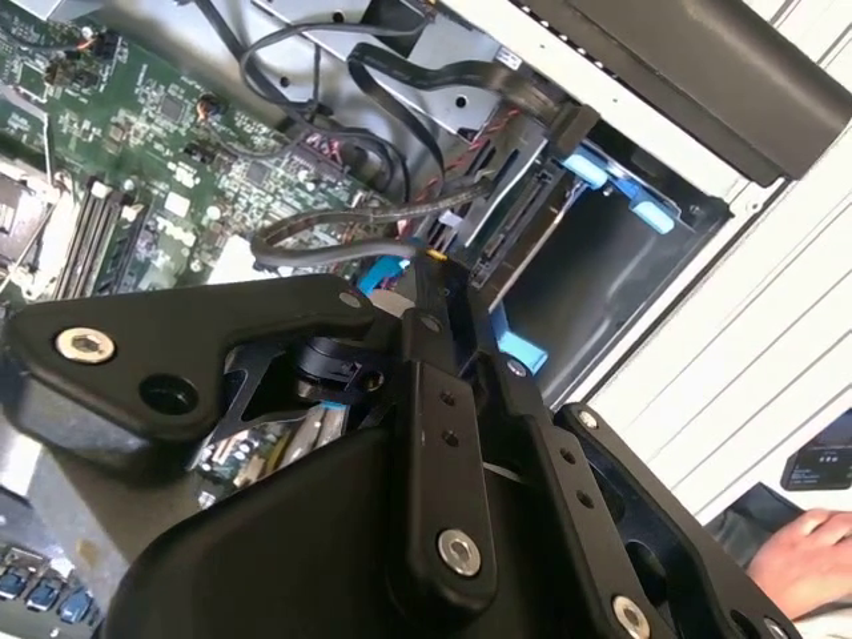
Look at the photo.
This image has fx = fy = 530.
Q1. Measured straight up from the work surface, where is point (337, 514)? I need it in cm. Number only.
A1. 28.1

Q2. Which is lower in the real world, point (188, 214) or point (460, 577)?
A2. point (188, 214)

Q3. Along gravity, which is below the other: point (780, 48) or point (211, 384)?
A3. point (780, 48)

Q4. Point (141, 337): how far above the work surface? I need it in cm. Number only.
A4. 26.7

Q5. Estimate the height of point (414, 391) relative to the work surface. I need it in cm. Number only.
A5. 25.5

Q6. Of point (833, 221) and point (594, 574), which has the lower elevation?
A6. point (833, 221)

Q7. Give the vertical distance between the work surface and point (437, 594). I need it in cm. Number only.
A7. 29.3

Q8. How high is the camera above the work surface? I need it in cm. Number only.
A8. 33.3

